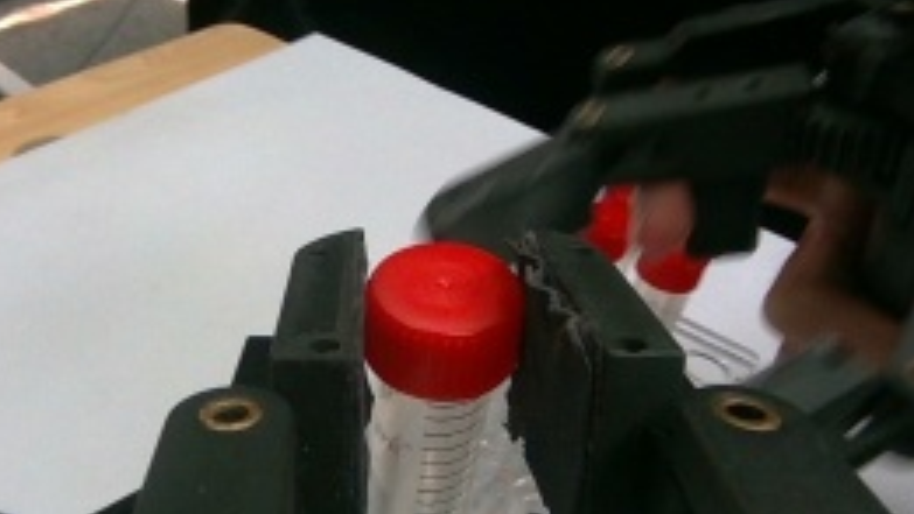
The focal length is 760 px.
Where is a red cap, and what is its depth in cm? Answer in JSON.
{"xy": [446, 309], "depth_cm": 9.0}
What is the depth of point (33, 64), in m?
1.776
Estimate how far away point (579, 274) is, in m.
0.089
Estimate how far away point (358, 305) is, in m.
0.086
